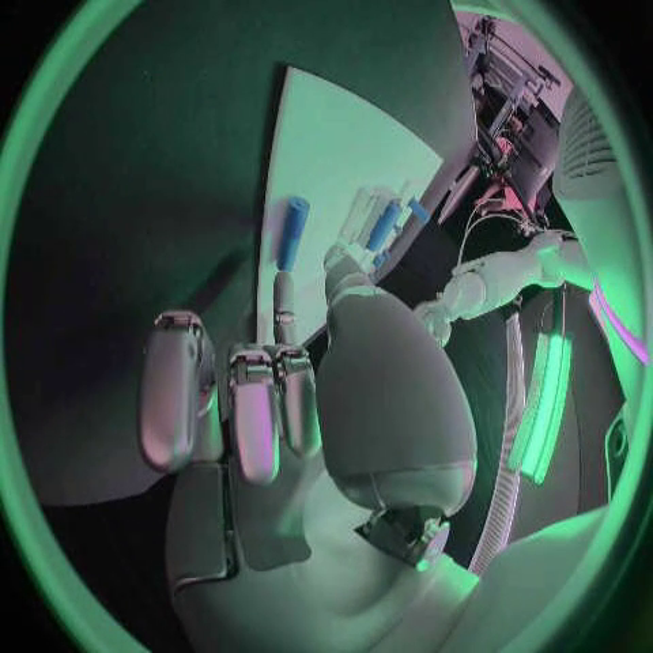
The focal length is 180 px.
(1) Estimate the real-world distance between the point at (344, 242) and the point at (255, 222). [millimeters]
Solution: around 140 mm
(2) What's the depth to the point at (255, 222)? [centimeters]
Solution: around 11.3 cm
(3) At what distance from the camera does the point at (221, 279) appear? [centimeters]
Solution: around 12.1 cm
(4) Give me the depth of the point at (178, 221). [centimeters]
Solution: around 7.0 cm
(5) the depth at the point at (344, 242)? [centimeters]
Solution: around 22.7 cm
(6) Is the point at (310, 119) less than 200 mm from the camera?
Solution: yes
